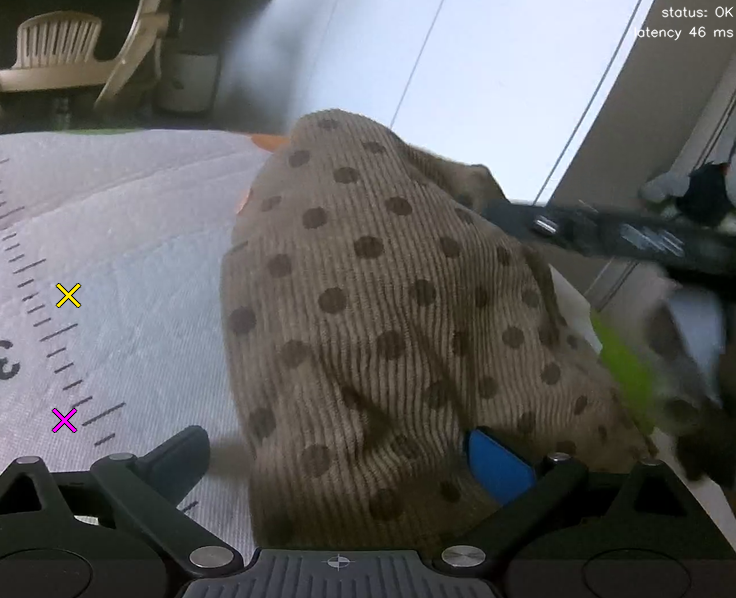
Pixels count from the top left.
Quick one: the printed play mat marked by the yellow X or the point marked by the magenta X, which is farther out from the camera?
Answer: The printed play mat marked by the yellow X
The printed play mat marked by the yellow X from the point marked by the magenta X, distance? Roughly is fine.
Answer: Approx. 66 mm
